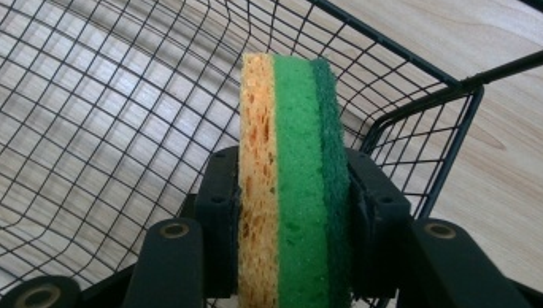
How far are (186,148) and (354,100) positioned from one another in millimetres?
94

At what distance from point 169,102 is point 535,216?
21.1 cm

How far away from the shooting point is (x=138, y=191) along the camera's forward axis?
17.2 cm

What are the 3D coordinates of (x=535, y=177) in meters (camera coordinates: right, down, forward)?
(0.150, 0.013, 0.200)

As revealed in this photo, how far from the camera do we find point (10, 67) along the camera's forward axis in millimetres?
171

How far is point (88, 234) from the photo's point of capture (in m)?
0.17

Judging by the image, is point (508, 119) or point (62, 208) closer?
point (62, 208)

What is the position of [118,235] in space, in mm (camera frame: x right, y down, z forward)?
(-76, 41, 169)

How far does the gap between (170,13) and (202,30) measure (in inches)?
0.79

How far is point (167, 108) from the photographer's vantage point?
0.585 ft

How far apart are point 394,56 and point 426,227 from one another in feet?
0.49

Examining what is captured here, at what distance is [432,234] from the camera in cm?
7.0

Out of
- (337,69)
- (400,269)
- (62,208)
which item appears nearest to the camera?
(400,269)

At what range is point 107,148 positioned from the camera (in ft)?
0.56

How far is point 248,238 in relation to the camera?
7.6 centimetres

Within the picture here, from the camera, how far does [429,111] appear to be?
19.7 centimetres

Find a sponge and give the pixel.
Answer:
(292, 200)

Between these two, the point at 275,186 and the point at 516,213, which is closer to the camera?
the point at 275,186
